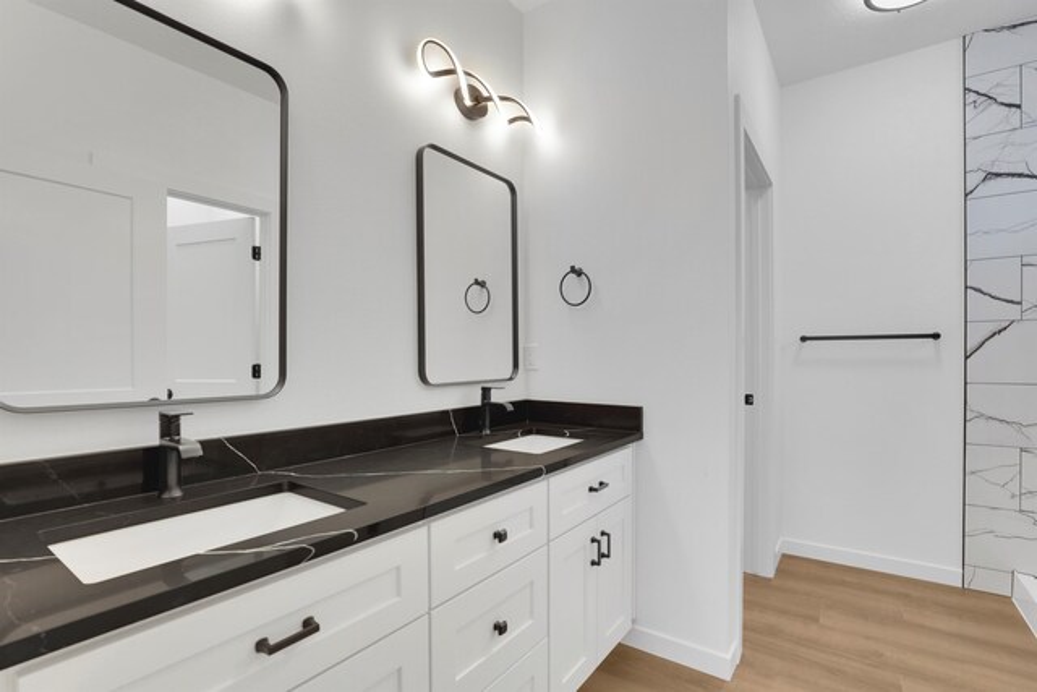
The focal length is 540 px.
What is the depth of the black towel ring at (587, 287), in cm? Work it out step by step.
Edges: (575, 265), (575, 307)
Physical span: about 17.6 cm
Span in the image = 307 - 265 = 42 px
Distance = focal length * physical span / span in the image = 540 * 17.6 / 42 = 226.3 cm
